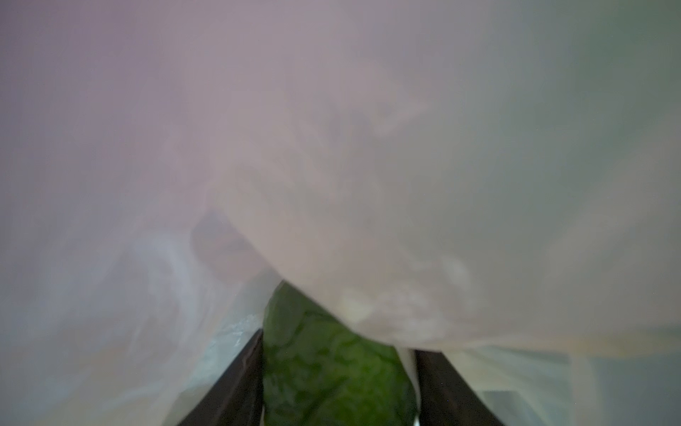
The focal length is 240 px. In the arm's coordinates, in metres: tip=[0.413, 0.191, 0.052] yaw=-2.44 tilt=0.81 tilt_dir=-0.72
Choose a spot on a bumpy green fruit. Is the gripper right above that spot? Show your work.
Bumpy green fruit: at (324, 387)
Spot straight below the gripper: (333, 343)
Gap right in the image ≈ 0.001 m
Gap up in the image ≈ -0.007 m
Image right, in the arm's axes = (cos(yaw), sin(yaw)) = (cos(-2.44), sin(-2.44)) = (-0.764, -0.645)
Image up, in the arm's axes = (-sin(yaw), cos(yaw)) = (0.645, -0.764)
Move = gap right * image right + gap up * image up = 0.001 * (-0.764, -0.645) + (-0.007) * (0.645, -0.764) = (-0.005, 0.005) m
New position = tip + move = (0.413, 0.191) + (-0.005, 0.005) = (0.408, 0.196) m
Distance to move = sqrt((-0.005)^2 + 0.005^2) = 0.007 m
Lined up (within 0.02 m)? 0.007 < 0.02, so yes
